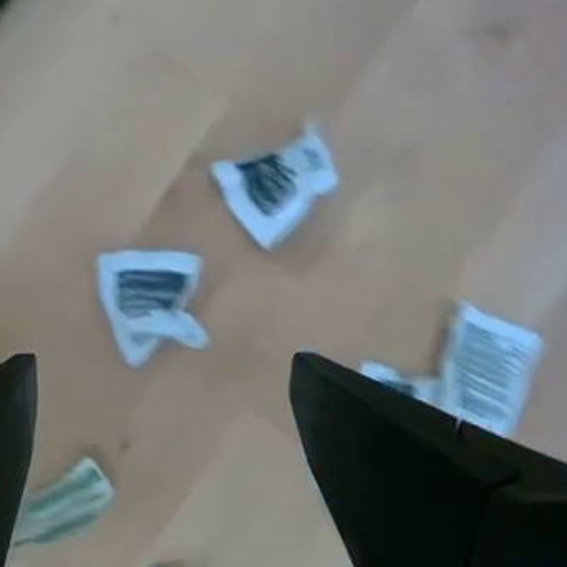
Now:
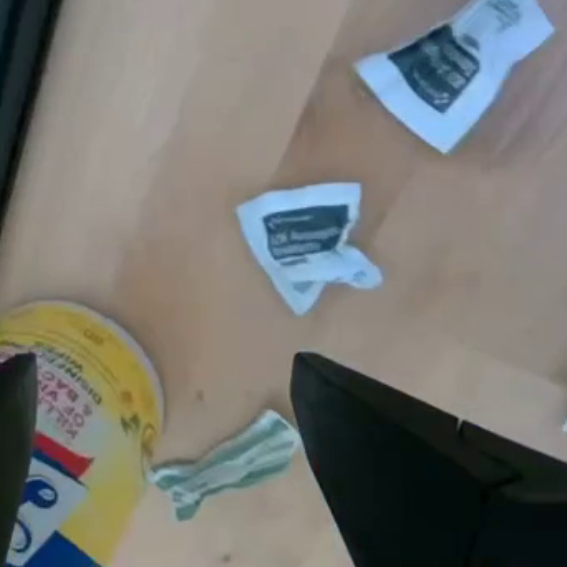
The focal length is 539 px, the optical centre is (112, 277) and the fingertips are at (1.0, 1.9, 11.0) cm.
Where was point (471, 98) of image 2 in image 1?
[287, 212]
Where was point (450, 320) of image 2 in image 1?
[253, 389]
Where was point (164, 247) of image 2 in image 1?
[18, 279]
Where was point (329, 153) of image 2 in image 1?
[180, 229]
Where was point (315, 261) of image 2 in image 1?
[156, 317]
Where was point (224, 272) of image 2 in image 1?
[72, 314]
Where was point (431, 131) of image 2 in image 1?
[258, 229]
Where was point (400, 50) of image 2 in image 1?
[243, 163]
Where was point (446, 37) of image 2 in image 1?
[273, 163]
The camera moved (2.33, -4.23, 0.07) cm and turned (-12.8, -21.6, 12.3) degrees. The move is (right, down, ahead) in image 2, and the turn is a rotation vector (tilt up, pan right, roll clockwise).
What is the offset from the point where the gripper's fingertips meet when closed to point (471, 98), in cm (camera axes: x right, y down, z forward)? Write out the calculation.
Same point in image 1: (287, 212)
Lens distortion: small
Corrected for the turn = (287, 212) rotated by (12.8, 21.6, -12.3) degrees = (540, -23)
Parallax in y = -23 − 98 = -121 px
Pixels from centre = -23 − 277 = -300 px
Depth = (focal length × move down − pixels from centre × move ahead) ÷ parallax = (539 × (-4.23) − (-300) × 0.07) ÷ (-121) = (-2279.97 − (-21)) ÷ (-121) = -2258.97 ÷ (-121) = 18.7 cm
Right of the camera ≈ 12.7 cm
Down from the camera ≈ -6.3 cm
Offset = (right, down, depth) − fingertips = (12.7, -6.3, 18.7) − (1.0, 1.9, 11.0) = (11.7, -8.2, 7.7) cm
Would closing now pinch that exact spot? no
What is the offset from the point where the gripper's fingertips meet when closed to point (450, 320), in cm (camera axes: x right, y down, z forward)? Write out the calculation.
Same point in image 1: (253, 389)
Lens distortion: small
Corrected for the turn = (253, 389) rotated by (12.8, 21.6, -12.3) degrees = (514, 213)
Parallax in y = 213 − 320 = -107 px
Pixels from centre = 213 − 277 = -64 px
Depth = (focal length × move down − pixels from centre × move ahead) ÷ parallax = (539 × (-4.23) − (-64) × 0.07) ÷ (-107) = (-2279.97 − (-4.48)) ÷ (-107) = -2275.49 ÷ (-107) = 21.3 cm
Right of the camera = (x − centre x) × depth ÷ focal length = (450 − 112) × 21.3 ÷ 539 = 13.4 cm
Down from the camera = (y − centre y) × depth ÷ focal length = (320 − 277) × 21.3 ÷ 539 = 1.7 cm
Offset = (right, down, depth) − fingertips = (13.4, 1.7, 21.3) − (1.0, 1.9, 11.0) = (12.4, -0.2, 10.3) cm
Would closing now pinch that exact spot? no
